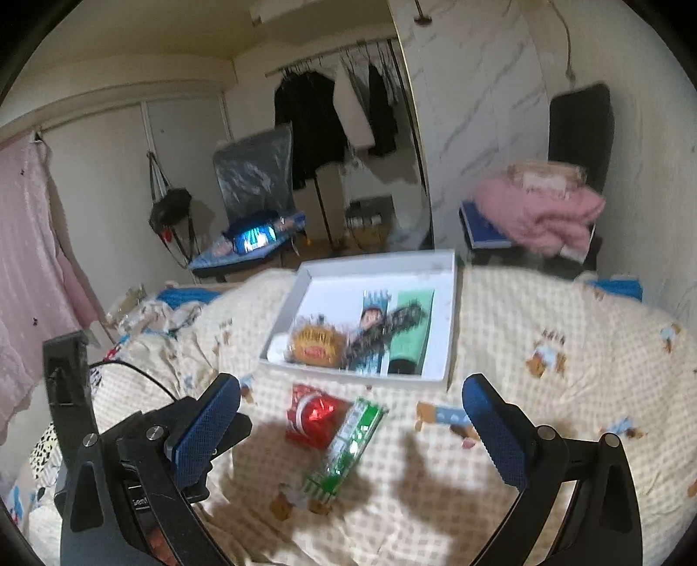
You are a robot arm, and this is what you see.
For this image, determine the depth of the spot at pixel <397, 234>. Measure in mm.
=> 1810 mm
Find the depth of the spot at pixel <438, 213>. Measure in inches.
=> 50.1 in
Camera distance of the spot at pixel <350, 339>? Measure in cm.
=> 36.0 cm
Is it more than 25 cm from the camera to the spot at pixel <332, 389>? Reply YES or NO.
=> YES
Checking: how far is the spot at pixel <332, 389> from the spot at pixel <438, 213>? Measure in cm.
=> 118.4 cm
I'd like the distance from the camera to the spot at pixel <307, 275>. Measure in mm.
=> 488 mm
